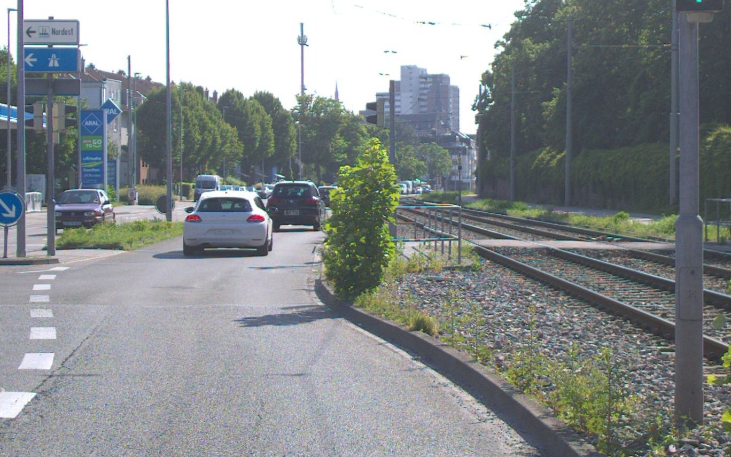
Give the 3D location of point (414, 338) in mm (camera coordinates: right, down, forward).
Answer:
(457, 1019, 17134)

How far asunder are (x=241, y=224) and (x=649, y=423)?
2741 cm

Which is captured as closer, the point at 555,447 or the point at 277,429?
the point at 555,447

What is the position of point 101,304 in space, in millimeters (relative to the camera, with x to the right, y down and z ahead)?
(-3354, 961, 23223)

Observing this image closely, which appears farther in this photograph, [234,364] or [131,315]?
[131,315]

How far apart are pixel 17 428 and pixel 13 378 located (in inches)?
115

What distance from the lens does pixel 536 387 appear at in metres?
12.3

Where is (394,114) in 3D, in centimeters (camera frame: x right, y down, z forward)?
(58, -229, 3683)

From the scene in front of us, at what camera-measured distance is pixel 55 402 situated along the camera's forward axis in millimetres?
12764

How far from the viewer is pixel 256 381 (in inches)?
560

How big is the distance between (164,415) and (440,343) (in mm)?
4359

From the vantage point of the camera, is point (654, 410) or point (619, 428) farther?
point (654, 410)

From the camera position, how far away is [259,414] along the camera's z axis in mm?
12253

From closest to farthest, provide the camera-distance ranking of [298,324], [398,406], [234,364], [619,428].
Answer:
[619,428]
[398,406]
[234,364]
[298,324]

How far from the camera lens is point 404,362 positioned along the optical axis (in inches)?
624

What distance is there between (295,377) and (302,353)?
1923 mm

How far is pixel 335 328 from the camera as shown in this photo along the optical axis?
1944 centimetres

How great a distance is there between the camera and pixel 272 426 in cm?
1166

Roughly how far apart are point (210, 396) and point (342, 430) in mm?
1901

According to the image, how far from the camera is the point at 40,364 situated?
15250 mm

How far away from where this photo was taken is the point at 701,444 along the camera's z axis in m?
10.1

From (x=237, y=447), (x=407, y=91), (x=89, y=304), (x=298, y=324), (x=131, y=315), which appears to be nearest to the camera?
(x=237, y=447)

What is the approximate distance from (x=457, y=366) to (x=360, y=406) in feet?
6.92
